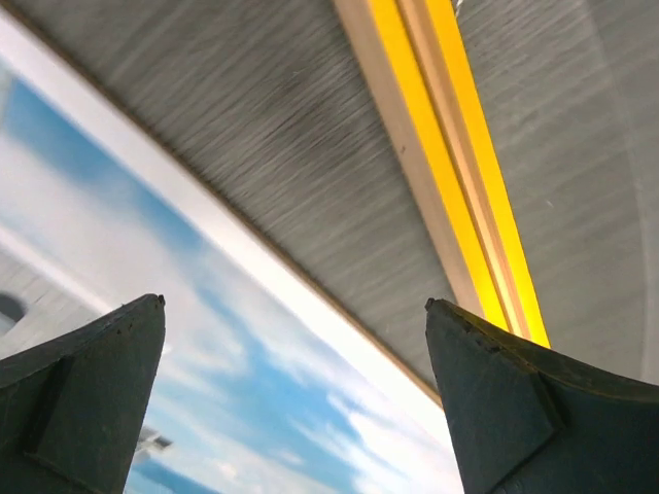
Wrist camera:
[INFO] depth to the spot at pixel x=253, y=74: 143 millimeters
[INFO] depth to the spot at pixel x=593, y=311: 196 millimeters
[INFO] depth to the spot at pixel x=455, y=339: 122 millimeters
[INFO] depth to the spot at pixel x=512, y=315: 195 millimeters
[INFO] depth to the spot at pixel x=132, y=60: 140 millimeters
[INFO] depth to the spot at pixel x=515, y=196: 165 millimeters
